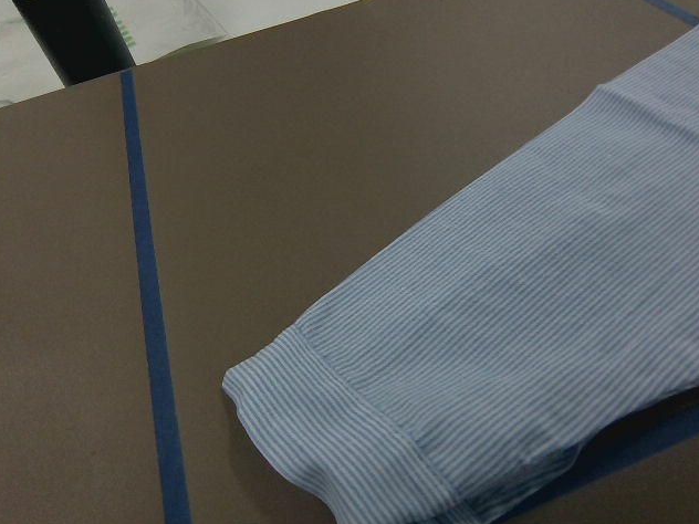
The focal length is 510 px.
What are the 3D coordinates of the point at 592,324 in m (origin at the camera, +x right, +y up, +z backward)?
(0.106, -0.027, -0.225)

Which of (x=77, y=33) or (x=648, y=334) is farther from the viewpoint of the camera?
(x=77, y=33)

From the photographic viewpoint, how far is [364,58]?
0.390m

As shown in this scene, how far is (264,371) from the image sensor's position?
0.743 feet

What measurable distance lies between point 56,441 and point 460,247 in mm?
208

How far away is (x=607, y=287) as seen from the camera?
0.773 feet

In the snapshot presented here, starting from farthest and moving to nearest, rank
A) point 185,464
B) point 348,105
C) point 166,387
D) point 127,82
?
point 127,82, point 348,105, point 166,387, point 185,464

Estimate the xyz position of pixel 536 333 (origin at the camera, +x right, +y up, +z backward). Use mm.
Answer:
(82, -31, -225)

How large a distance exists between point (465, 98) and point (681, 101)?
0.423ft

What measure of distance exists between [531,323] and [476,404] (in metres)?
0.048

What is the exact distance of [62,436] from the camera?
227 mm

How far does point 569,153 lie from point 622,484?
0.601 feet

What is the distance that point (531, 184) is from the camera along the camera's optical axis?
283 mm

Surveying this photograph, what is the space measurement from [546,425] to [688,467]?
0.050 meters

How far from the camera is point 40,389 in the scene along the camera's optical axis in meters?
0.244

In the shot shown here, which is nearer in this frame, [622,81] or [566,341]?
[566,341]

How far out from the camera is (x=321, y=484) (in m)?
0.189

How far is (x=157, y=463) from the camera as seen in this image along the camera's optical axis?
0.213 meters

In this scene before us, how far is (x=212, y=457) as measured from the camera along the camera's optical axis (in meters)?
0.212

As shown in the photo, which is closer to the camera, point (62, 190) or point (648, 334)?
point (648, 334)

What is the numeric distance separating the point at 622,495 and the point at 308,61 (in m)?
0.346

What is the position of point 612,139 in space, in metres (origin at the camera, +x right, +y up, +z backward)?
(0.151, 0.070, -0.297)

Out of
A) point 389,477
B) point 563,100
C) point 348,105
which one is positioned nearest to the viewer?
point 389,477
